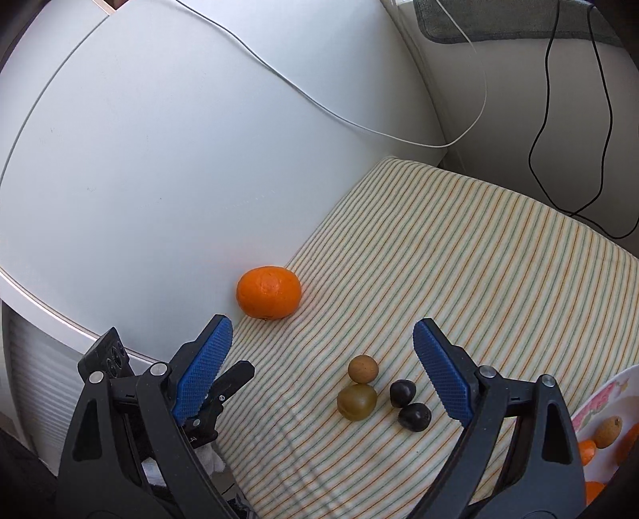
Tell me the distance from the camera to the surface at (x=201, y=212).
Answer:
237 mm.
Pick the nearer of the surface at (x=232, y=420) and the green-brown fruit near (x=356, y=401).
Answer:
The green-brown fruit near (x=356, y=401).
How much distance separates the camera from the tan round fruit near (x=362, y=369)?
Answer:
170 mm.
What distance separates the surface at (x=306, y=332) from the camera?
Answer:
240 mm.
